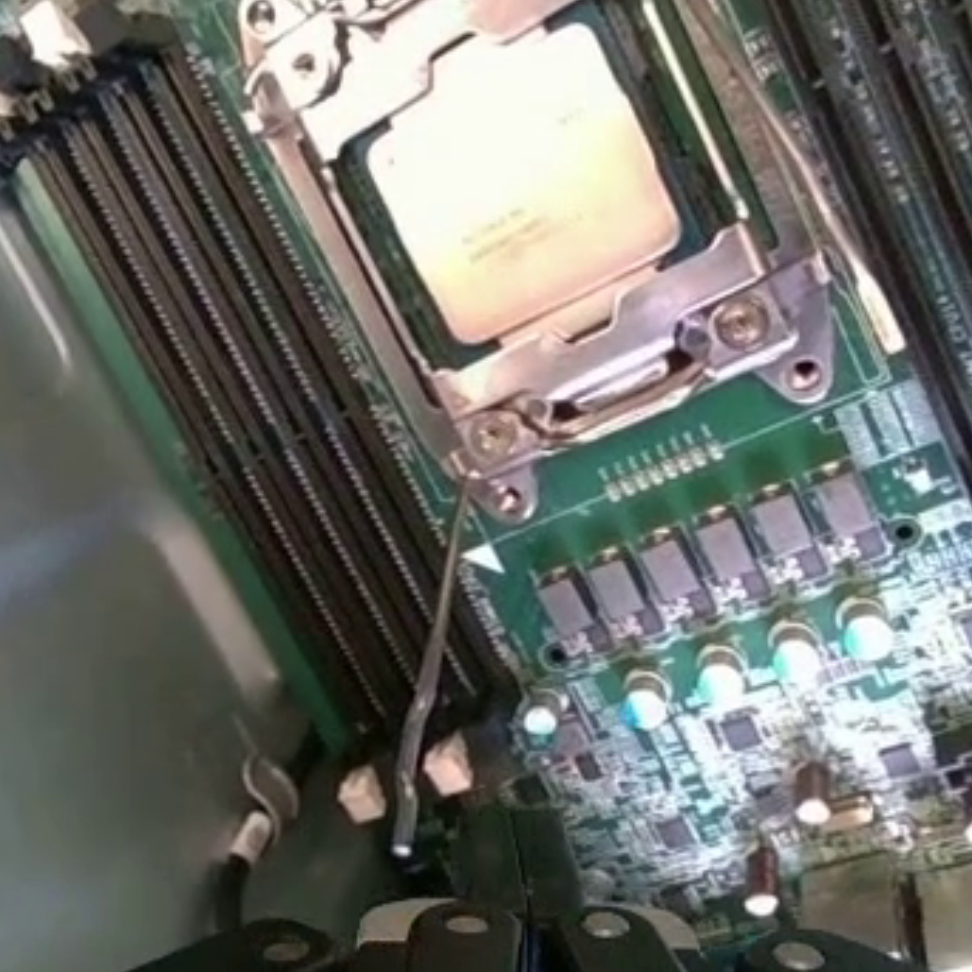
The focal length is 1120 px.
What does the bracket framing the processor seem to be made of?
Shiny silvery metal
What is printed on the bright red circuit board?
The circuit board is green, not red.
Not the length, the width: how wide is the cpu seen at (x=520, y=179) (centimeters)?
4.3 centimeters.
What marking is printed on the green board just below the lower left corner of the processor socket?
A solid white triangle is printed there.
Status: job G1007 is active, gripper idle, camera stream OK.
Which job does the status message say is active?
G1007
